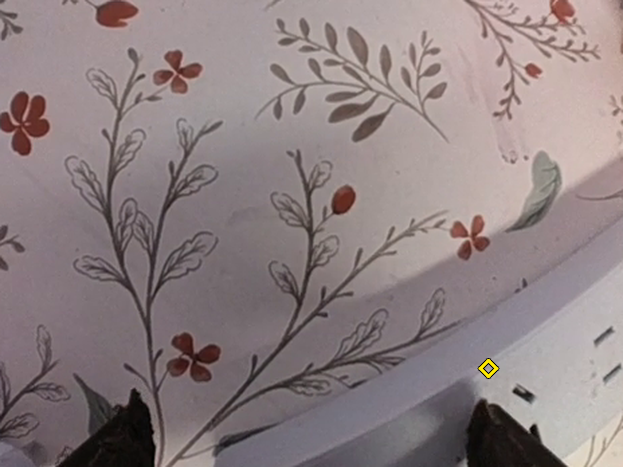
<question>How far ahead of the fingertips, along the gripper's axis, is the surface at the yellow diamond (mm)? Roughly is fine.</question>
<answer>7 mm.</answer>
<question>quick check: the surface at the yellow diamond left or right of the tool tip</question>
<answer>Right.</answer>
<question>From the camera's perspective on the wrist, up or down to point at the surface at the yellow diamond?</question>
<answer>Up.</answer>
